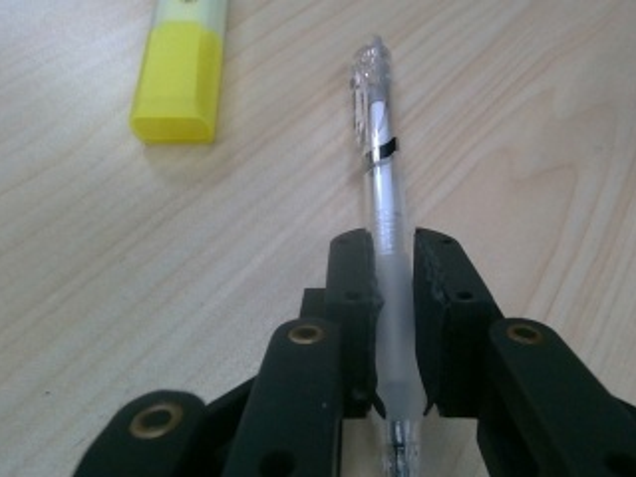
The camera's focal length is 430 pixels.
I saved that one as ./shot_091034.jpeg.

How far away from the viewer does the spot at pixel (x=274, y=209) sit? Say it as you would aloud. thirteen centimetres
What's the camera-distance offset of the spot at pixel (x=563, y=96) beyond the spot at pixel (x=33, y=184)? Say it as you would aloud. three centimetres
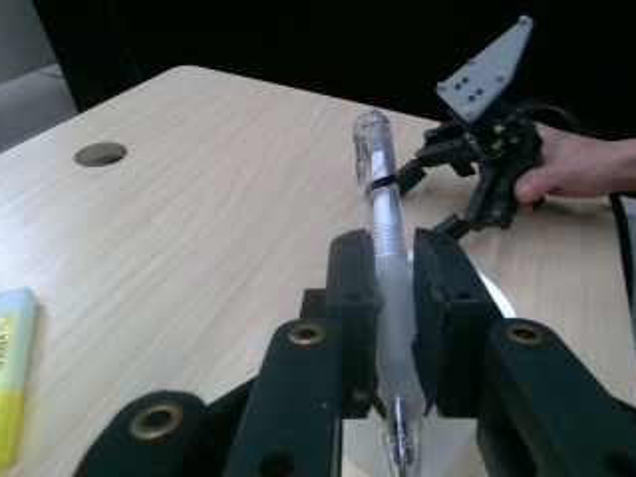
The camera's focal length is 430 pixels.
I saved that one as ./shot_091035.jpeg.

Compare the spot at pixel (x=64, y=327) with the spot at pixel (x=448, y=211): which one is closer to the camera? the spot at pixel (x=64, y=327)
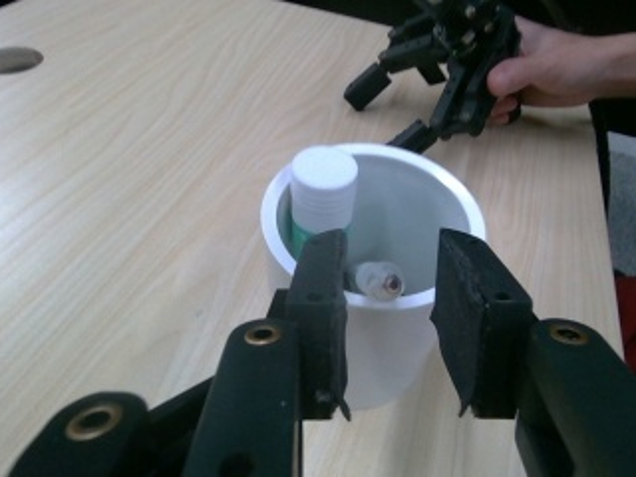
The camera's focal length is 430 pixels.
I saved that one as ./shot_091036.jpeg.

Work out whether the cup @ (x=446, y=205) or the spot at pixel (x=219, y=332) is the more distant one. the spot at pixel (x=219, y=332)
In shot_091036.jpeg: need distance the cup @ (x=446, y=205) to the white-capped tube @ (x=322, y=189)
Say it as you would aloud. six centimetres
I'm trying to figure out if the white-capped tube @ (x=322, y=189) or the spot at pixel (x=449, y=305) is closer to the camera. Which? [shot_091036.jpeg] the spot at pixel (x=449, y=305)
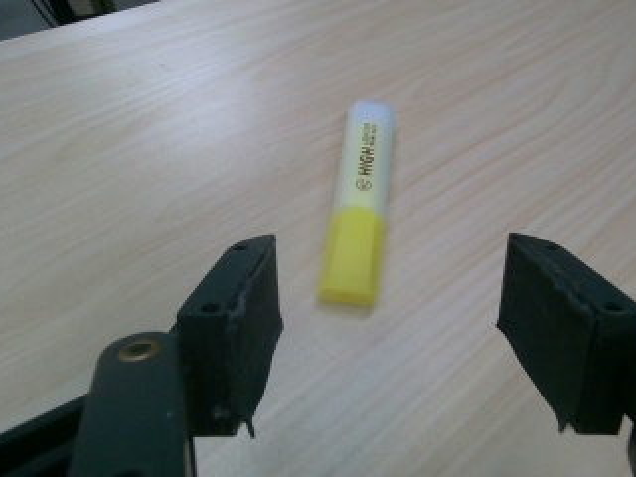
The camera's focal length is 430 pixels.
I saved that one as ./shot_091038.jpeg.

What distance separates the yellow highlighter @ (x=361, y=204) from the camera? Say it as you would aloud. nineteen centimetres
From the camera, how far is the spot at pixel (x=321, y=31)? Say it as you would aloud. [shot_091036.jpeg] forty-eight centimetres
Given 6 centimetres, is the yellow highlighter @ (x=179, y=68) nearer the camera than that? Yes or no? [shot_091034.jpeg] no
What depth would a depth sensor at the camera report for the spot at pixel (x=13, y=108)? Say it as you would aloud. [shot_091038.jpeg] twenty-four centimetres
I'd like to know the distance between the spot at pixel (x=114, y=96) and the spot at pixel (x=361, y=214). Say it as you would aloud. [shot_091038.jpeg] sixteen centimetres
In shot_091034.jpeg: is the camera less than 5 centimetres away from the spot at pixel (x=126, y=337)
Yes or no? no
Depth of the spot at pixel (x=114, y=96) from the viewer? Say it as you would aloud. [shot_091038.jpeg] twenty-five centimetres
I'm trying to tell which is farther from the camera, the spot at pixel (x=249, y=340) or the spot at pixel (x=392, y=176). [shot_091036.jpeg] the spot at pixel (x=392, y=176)
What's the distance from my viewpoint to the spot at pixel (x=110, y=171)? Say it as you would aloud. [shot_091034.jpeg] thirteen centimetres
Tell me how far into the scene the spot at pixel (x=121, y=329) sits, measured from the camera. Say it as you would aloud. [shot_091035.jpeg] thirty centimetres
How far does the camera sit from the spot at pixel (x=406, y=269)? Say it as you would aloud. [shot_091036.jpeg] twenty-one centimetres
